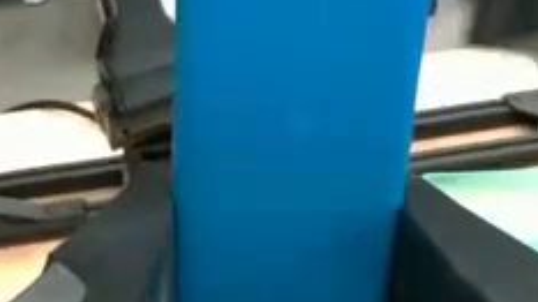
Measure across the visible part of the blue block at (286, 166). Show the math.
Real size: about 2.8 cm
Endpoints: (174, 161), (407, 173)
Apparent size = sqrt((407 - 174)^2 + (173 - 161)^2) = 233 px
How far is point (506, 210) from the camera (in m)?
0.60
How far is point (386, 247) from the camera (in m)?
0.09
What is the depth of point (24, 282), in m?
0.58
